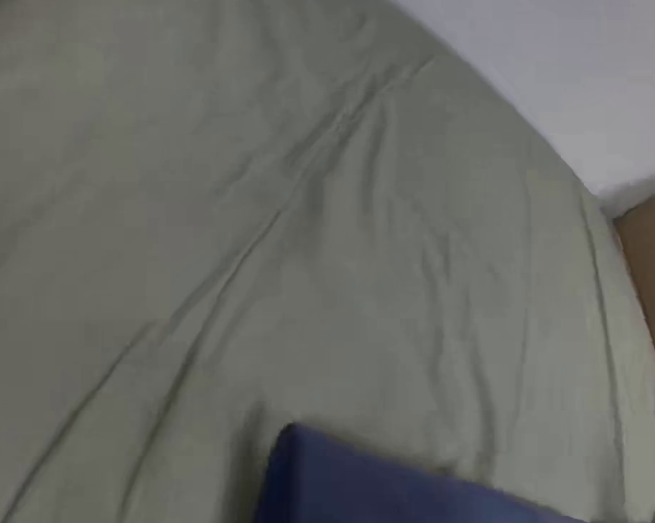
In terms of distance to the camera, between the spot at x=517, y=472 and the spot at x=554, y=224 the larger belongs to the spot at x=554, y=224.
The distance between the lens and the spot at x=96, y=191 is 21 cm.
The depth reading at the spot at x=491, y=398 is 28 cm.
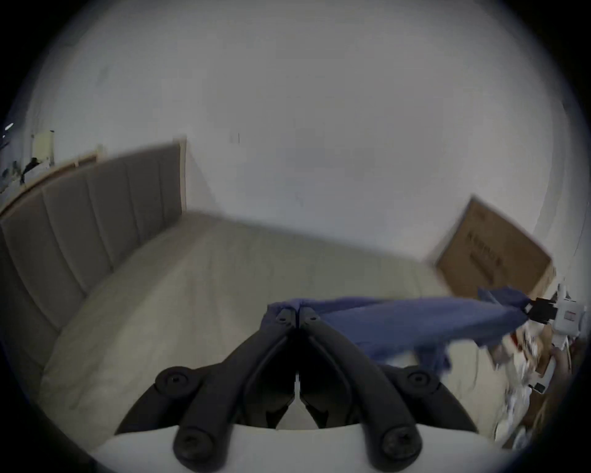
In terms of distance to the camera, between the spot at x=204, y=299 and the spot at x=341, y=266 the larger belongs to the spot at x=341, y=266.
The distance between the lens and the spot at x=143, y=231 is 51 cm.
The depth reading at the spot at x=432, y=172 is 61 cm.
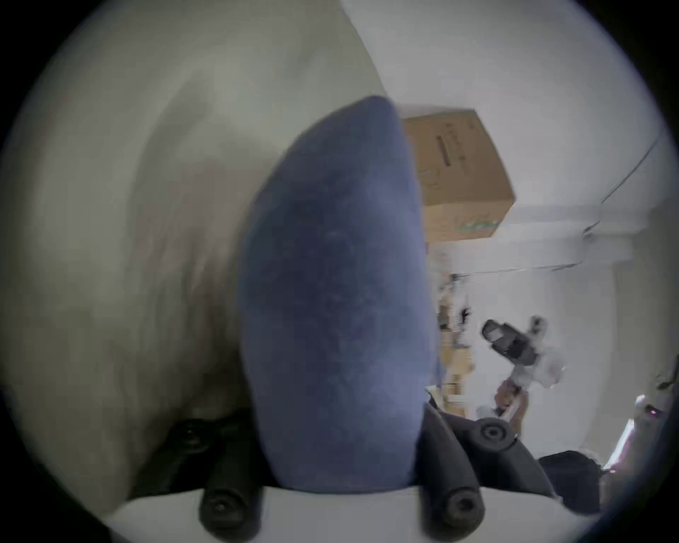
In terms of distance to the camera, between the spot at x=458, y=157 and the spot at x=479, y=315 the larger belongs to the spot at x=479, y=315.
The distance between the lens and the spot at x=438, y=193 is 77 cm.
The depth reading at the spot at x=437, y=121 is 81 cm.
